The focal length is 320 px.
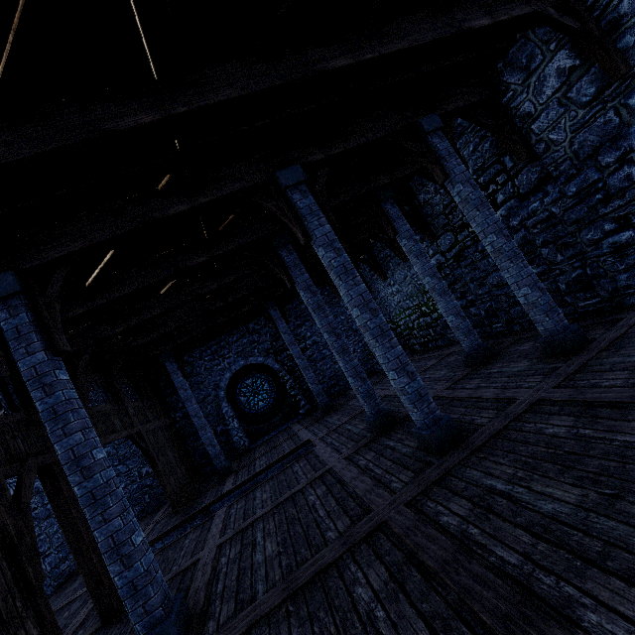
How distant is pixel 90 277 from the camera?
6.52 m

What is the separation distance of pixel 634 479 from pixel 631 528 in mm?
569

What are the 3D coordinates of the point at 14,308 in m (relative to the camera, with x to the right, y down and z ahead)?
(-4.21, -0.13, 4.41)

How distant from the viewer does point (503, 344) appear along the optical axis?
8.77 metres

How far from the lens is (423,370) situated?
11102 millimetres

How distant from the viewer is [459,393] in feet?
23.0

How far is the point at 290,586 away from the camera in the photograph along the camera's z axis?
3857 millimetres

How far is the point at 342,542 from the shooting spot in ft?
13.6

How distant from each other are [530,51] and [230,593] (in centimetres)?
1100

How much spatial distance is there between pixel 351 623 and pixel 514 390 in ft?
14.7

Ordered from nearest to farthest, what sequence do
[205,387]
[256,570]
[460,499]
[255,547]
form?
[460,499] < [256,570] < [255,547] < [205,387]

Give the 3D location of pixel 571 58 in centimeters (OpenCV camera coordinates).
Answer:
(476, -486, 594)

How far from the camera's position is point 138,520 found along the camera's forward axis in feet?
43.9

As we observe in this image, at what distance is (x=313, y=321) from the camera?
17.0 meters

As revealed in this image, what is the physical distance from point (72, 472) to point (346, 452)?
5118 millimetres

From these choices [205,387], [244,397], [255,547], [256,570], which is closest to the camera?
[256,570]

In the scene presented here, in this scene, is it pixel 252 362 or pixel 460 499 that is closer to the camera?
pixel 460 499

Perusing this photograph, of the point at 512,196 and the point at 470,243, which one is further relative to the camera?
the point at 470,243

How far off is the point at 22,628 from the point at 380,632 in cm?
460

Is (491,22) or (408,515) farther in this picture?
(491,22)

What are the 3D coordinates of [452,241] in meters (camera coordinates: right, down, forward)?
(4.58, -2.57, 10.74)

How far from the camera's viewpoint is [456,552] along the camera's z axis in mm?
3016

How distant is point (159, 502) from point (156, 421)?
428 centimetres
